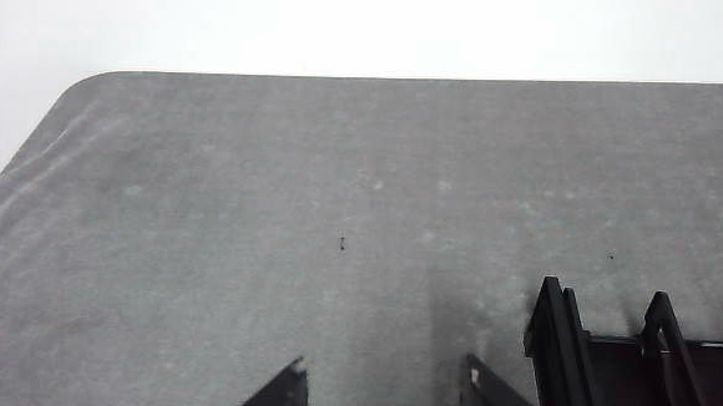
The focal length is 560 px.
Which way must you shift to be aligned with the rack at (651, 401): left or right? right
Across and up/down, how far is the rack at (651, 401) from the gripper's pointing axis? right 18.4 cm, down 17.5 cm
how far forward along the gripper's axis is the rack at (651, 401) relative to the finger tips 22.8 cm
